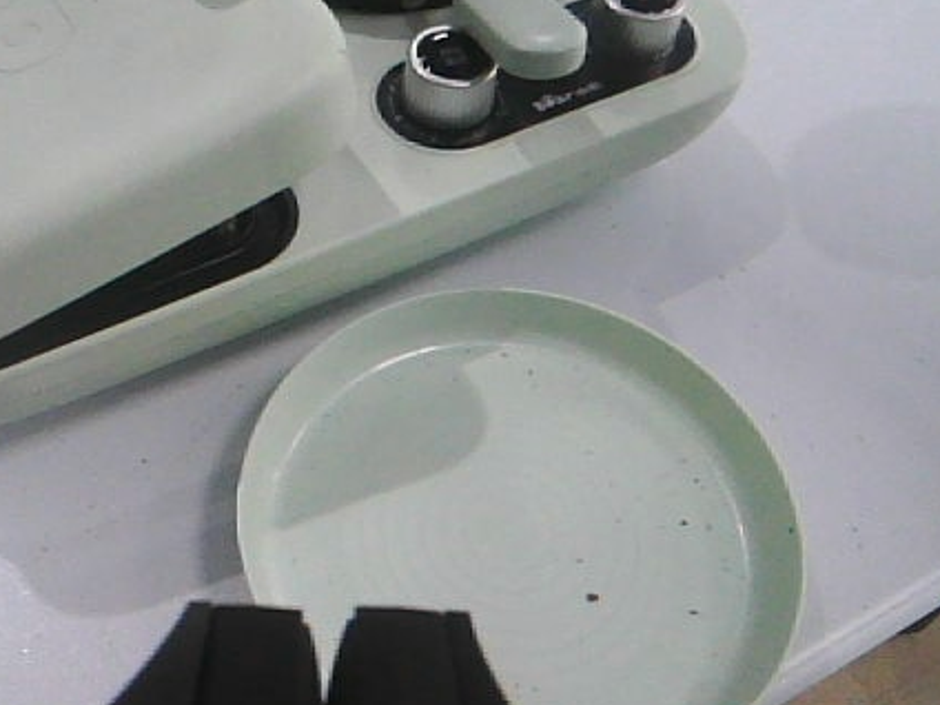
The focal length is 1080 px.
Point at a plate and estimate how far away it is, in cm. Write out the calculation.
Location: (517, 460)
Edge pixels: (280, 388), (783, 651)
Apparent size = √((783 - 280)² + (651 - 388)²) = 568 px
Physical size ≈ 18.3 cm
Depth = focal length · physical size / apparent size = 1080 · 18.3 / 568 = 34.8 cm
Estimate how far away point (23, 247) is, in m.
0.301
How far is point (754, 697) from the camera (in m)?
0.327
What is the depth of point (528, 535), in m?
0.370
